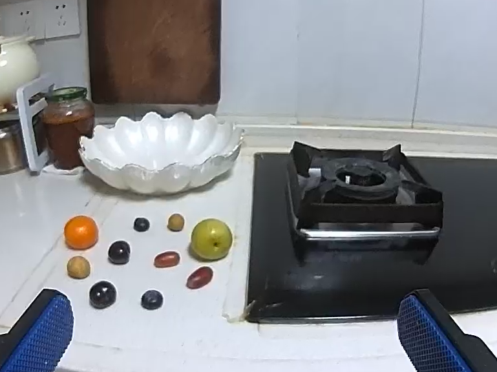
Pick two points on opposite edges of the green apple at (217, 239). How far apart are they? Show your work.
Real size ~ 4.8 cm
Endpoints: (190, 239), (232, 239)
Size in pixels = 232 - 190 = 42 px
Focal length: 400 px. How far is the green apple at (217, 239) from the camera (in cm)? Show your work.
Depth = focal length * real size / size in pixels = 400 * 4.8 / 42 = 45.7 cm
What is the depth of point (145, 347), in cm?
33.8
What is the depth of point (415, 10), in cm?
69.6
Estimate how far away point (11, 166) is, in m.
0.704
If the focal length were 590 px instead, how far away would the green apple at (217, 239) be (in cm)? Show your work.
Depth = focal length * real size / size in pixels = 590 * 4.8 / 42 = 67.4 cm
